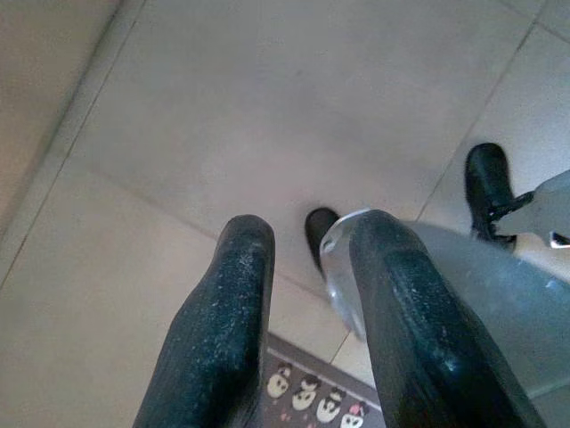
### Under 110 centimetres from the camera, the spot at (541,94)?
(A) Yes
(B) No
A

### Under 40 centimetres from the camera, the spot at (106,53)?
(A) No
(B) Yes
A

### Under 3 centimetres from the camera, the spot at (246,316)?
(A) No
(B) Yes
A

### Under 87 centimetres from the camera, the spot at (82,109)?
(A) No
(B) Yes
B

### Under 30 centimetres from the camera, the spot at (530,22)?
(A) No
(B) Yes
A

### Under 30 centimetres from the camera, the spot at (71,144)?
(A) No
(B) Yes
A

